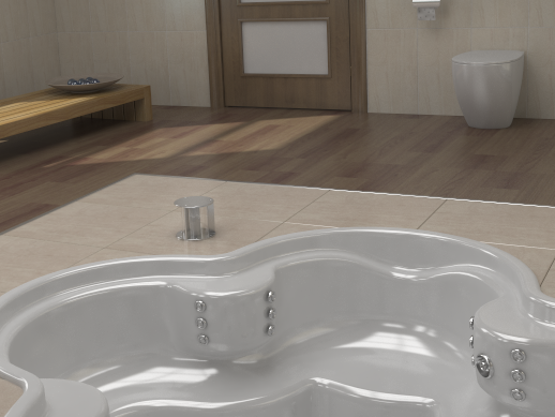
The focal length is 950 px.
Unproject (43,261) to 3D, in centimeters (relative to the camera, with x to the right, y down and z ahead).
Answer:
(-84, 19, 335)

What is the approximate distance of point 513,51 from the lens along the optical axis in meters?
5.23

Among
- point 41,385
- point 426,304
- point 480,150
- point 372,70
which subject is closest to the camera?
point 41,385

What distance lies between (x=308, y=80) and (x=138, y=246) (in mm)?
2689

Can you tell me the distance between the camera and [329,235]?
138 inches

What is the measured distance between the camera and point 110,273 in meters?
3.26

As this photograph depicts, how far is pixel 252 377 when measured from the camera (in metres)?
3.29

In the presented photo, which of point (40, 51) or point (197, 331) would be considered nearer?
point (197, 331)

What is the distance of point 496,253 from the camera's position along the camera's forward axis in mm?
3237

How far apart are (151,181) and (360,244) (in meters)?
1.26

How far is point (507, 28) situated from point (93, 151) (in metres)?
2.36

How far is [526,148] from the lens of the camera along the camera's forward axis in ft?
15.5

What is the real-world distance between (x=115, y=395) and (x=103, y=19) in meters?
3.77

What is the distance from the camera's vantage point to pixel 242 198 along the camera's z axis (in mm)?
4052

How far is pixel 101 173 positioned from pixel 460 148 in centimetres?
177

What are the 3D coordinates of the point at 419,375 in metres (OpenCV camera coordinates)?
(0.47, 0.56, 3.31)

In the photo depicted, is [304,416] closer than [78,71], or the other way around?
[304,416]

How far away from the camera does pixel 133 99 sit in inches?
224

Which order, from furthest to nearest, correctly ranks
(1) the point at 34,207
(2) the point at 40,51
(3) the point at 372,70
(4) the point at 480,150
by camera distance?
(2) the point at 40,51, (3) the point at 372,70, (4) the point at 480,150, (1) the point at 34,207

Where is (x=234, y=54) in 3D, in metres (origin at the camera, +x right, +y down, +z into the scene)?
(-0.28, -0.99, 6.07)

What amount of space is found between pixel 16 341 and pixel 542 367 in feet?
5.04

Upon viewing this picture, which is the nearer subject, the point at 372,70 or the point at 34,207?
the point at 34,207

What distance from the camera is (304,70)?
592cm
